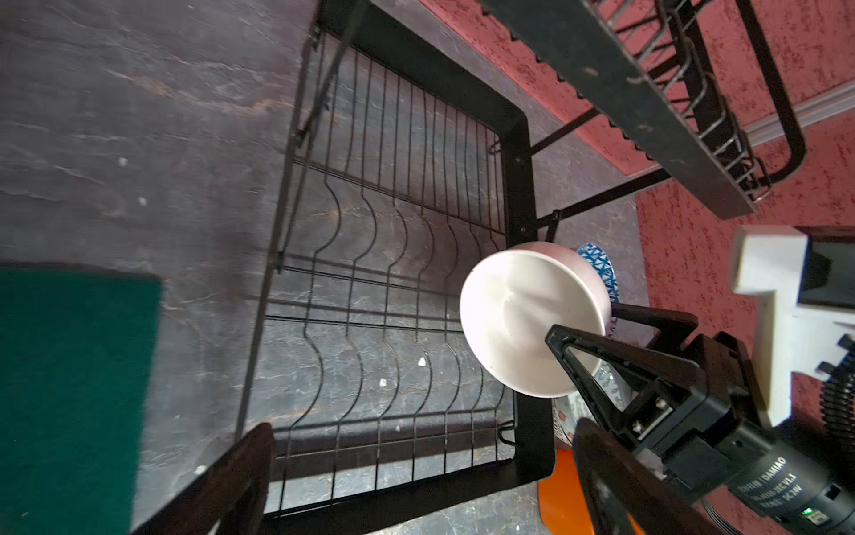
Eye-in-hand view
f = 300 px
How far ahead of the fingertips, along the approach axis, is the plain white round ceramic bowl at (532, 286)? Answer in a sentence.
Answer: The plain white round ceramic bowl at (532, 286) is 144 mm ahead.
Hey, is the hand aimed at the plain white round ceramic bowl at (532, 286) to within about 40 mm? (Y/N)
Answer: N.
